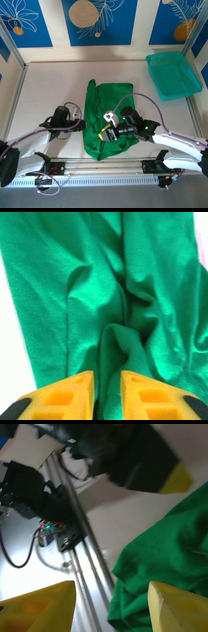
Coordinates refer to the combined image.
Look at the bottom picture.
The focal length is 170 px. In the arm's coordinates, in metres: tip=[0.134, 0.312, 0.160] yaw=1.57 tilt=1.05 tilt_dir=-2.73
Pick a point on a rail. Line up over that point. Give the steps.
Rail: pixel (85, 549)
Going straight down, the gripper lands at: (182, 601)
Error right in the image: about -0.169 m
Error up in the image: about 0.099 m
Image right, in the arm's axes = (cos(yaw), sin(yaw)) = (cos(1.57), sin(1.57)) = (0.001, 1.000)
Image up, in the arm's axes = (-sin(yaw), cos(yaw)) = (-1.000, 0.001)
Move = error right * image right + error up * image up = -0.169 * (0.001, 1.000) + 0.099 * (-1.000, 0.001) = (-0.099, -0.169) m
Goal = tip + move = (0.134, 0.312) + (-0.099, -0.169) = (0.035, 0.143) m
Distance to move = sqrt((-0.099)^2 + (-0.169)^2) = 0.196 m
Lined up before moving (within 0.02 m)? 0.196 >= 0.02, so no
